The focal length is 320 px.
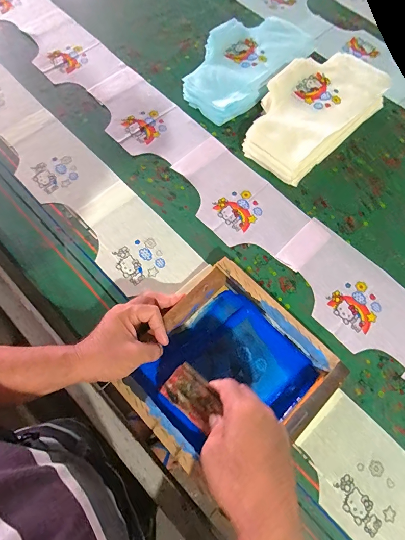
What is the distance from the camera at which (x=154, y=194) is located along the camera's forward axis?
59.3cm

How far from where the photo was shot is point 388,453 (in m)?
0.450

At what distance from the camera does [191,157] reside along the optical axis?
24.39 inches

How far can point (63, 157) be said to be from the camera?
610mm

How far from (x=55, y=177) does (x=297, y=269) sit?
473mm

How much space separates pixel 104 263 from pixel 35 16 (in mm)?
643

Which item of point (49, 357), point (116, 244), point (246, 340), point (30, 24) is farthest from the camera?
point (30, 24)

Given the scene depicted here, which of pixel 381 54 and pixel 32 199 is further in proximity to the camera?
pixel 381 54

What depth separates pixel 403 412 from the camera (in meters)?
0.473

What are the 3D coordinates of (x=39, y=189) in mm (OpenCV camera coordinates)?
(-299, -148, 584)

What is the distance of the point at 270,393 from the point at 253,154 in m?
0.414

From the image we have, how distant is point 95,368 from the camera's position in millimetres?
398

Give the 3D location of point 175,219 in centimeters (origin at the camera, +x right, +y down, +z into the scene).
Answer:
(-4.9, -9.4, 58.6)

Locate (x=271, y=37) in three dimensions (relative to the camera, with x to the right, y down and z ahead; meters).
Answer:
(0.150, -0.503, 0.687)

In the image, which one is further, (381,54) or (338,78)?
(381,54)

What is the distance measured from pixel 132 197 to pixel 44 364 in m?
0.324

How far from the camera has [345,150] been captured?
63.7 centimetres

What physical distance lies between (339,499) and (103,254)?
50.3cm

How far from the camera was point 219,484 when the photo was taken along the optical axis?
28.1cm

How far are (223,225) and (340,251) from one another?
0.693ft

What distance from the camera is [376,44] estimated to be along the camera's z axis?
0.750 metres

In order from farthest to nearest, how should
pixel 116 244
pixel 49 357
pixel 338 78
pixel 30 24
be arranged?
pixel 30 24 > pixel 338 78 > pixel 116 244 > pixel 49 357
